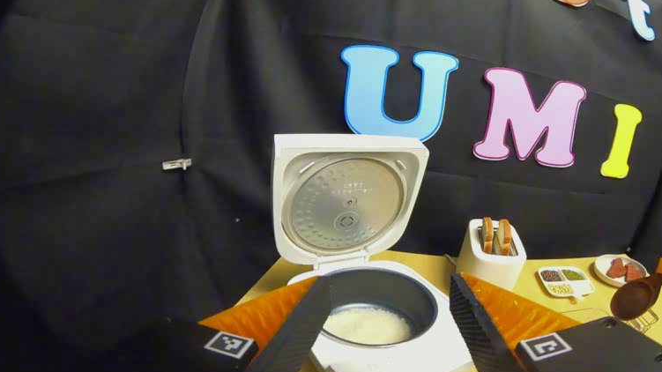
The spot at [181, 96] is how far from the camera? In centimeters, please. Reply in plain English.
Approximately 79.0 cm.
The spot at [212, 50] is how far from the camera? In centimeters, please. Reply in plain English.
Approximately 77.0 cm.
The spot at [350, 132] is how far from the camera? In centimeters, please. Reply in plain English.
Approximately 77.8 cm.
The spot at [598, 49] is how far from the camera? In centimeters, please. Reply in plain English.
Approximately 48.8 cm.
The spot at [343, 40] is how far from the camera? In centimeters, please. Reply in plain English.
Approximately 69.3 cm.
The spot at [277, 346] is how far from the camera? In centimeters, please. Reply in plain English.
Approximately 8.5 cm.
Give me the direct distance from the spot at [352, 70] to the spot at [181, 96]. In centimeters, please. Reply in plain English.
It's about 56.3 cm.
